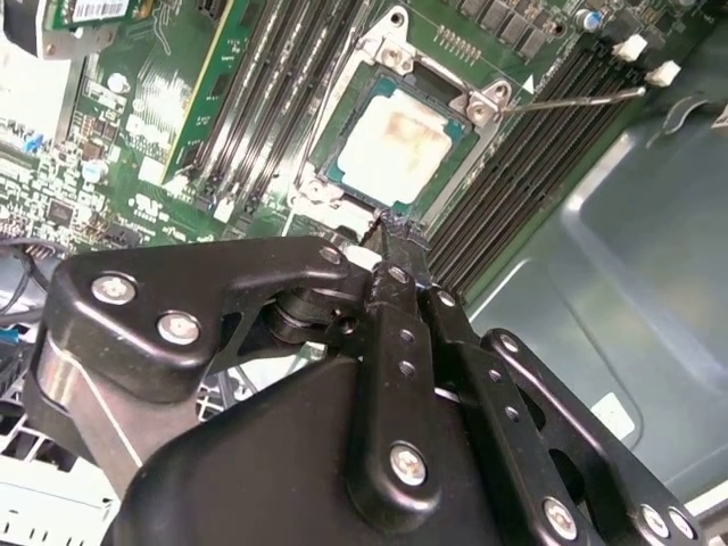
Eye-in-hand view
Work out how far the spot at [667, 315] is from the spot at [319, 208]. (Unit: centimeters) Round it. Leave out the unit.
15
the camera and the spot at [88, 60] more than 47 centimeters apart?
No.
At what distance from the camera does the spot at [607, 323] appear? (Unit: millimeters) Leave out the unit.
178
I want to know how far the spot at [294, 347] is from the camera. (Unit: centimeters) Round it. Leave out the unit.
11
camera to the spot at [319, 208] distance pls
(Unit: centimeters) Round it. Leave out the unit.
22
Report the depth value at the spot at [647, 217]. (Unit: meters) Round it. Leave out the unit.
0.19
